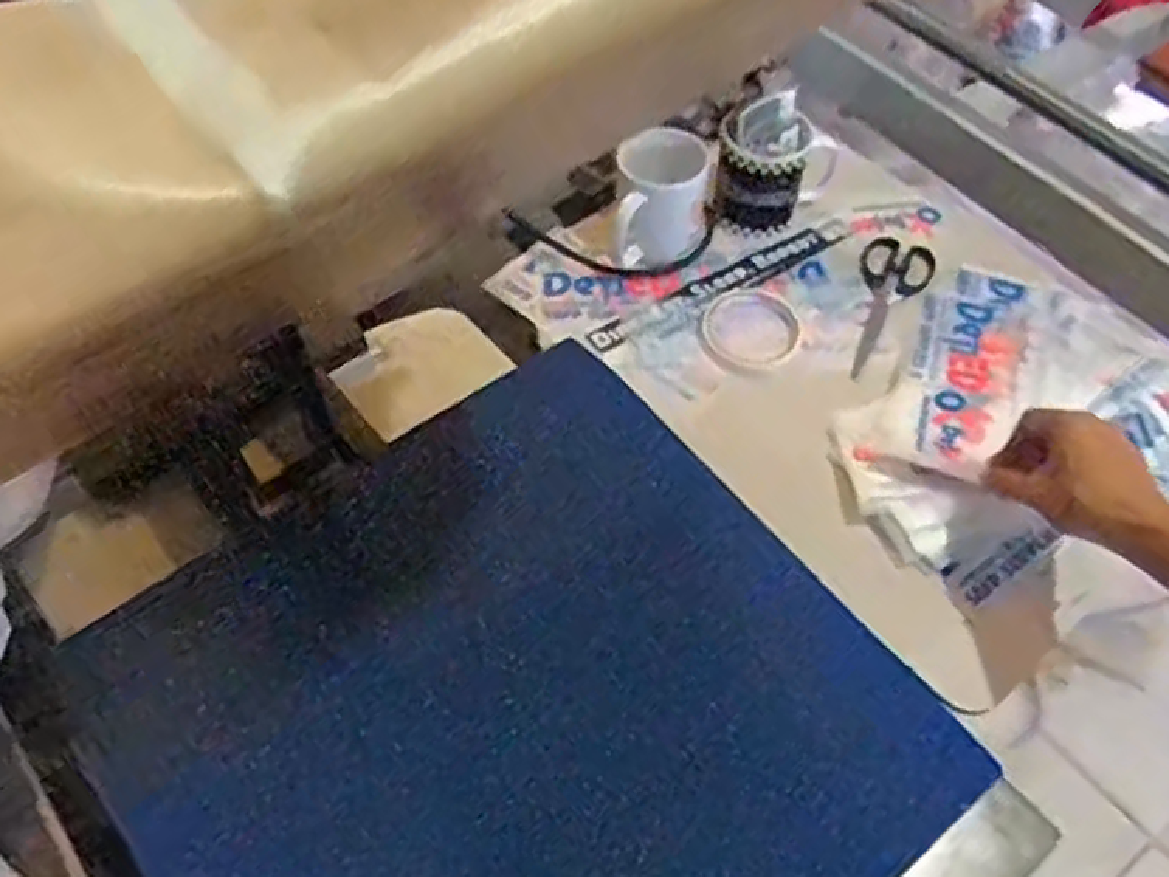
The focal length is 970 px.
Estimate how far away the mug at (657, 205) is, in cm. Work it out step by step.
Endpoints: (662, 126), (662, 266)
Real size ≈ 12.6 cm
Apparent size = 266 - 126 = 140 px
Distance = focal length × real size / apparent size = 970 × 12.6 / 140 = 87.3 cm
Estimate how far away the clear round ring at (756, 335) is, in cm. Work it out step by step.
Endpoints: (698, 330), (802, 330)
Real size ≈ 9.0 cm
Apparent size = 802 - 698 = 104 px
Distance = focal length × real size / apparent size = 970 × 9.0 / 104 = 83.9 cm
